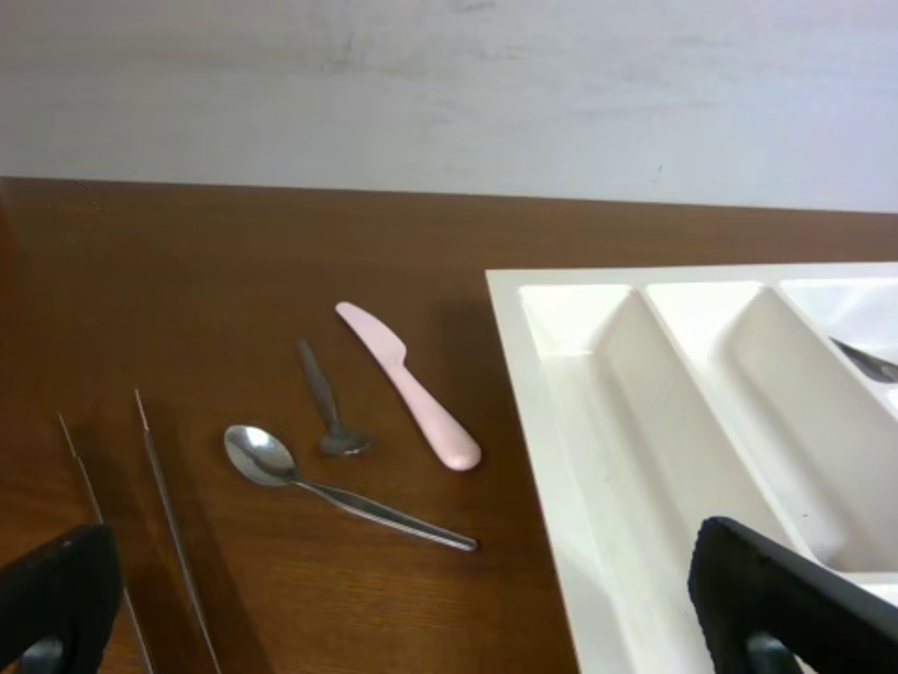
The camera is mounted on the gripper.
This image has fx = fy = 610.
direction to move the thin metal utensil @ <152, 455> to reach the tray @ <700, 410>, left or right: right
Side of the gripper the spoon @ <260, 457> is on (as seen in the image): left
